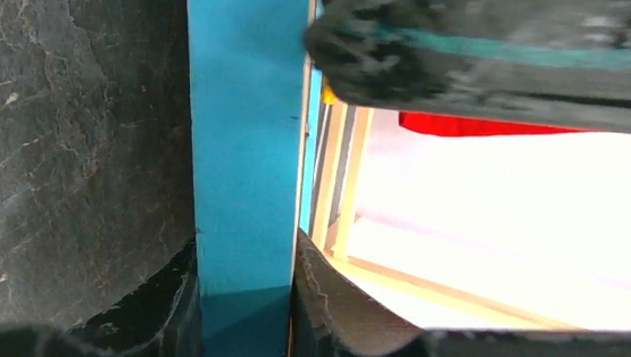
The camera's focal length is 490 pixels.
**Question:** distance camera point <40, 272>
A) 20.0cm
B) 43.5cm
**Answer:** A)

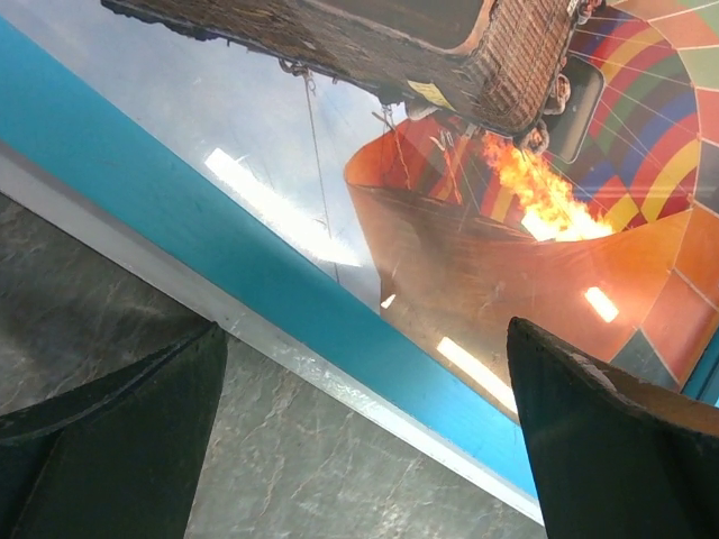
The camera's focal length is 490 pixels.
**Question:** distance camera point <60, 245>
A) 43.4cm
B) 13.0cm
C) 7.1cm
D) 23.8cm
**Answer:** B)

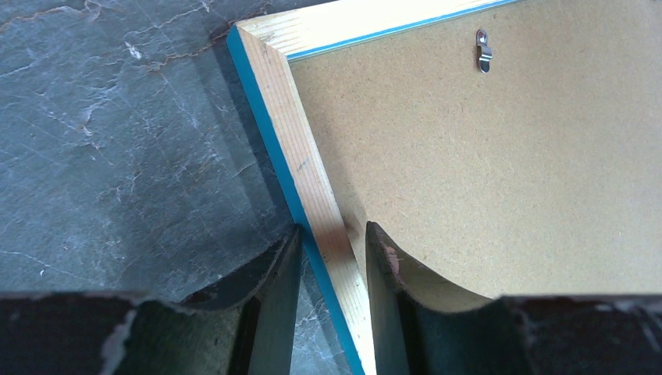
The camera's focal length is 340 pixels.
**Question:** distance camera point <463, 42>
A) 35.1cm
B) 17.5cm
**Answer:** B)

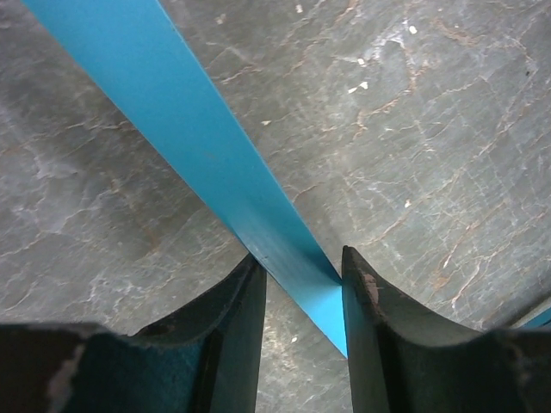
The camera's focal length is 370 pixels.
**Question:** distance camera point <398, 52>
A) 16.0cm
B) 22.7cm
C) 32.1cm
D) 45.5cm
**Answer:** A)

